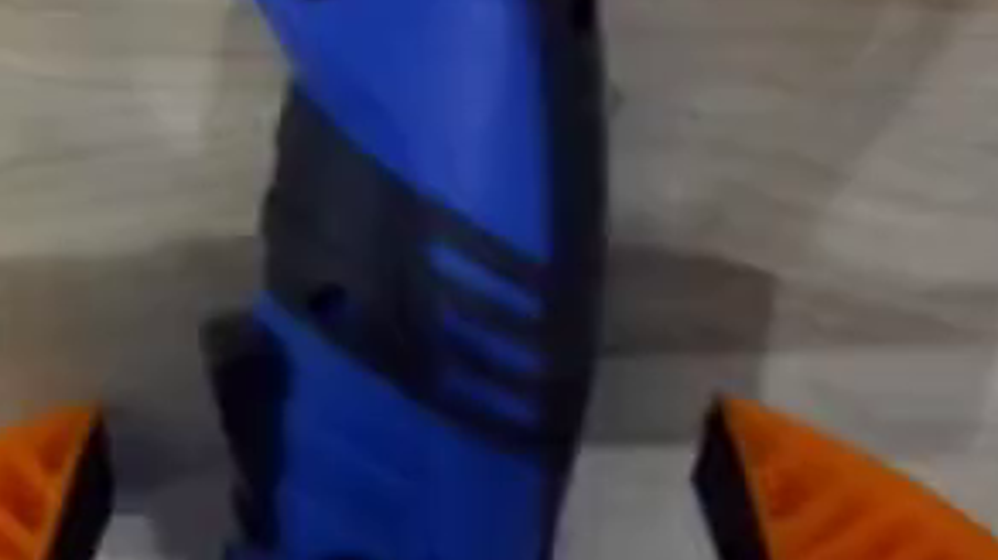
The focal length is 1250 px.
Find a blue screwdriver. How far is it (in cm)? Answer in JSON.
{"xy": [398, 312], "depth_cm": 15.9}
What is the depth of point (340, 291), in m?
0.159
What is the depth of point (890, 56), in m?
0.187
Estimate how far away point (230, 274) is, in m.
0.193
